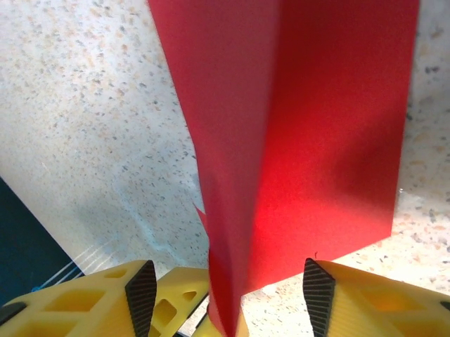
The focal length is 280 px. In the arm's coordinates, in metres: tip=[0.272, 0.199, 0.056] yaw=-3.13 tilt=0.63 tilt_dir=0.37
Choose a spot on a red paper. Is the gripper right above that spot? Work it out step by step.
Red paper: at (291, 87)
Where the gripper would land: (282, 202)
Gap right in the image ≈ -0.004 m
Gap up in the image ≈ 0.050 m
Image right, in the arm's axes = (cos(yaw), sin(yaw)) = (cos(-3.13), sin(-3.13)) = (-1.000, -0.012)
Image up, in the arm's axes = (-sin(yaw), cos(yaw)) = (0.012, -1.000)
Move = gap right × image right + gap up × image up = -0.004 × (-1.000, -0.012) + 0.050 × (0.012, -1.000) = (0.005, -0.050) m
Target = tip + move = (0.272, 0.199) + (0.005, -0.050) = (0.277, 0.149) m
Length of the move = √(0.005² + (-0.050)²) = 0.050 m
Lined up (within 0.02 m)? 0.050 ≥ 0.02, so no
